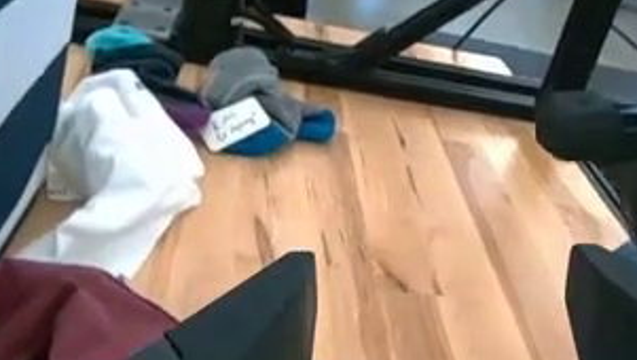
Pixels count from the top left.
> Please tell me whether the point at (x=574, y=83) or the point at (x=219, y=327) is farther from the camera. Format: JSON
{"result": "point at (x=574, y=83)"}
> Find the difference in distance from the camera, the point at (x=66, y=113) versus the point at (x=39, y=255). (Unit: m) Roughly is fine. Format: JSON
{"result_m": 0.08}
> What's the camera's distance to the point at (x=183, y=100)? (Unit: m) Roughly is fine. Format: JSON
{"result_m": 0.54}
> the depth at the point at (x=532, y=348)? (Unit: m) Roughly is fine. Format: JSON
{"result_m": 0.41}
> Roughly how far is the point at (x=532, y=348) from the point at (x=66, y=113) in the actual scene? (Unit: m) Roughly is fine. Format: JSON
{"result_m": 0.32}
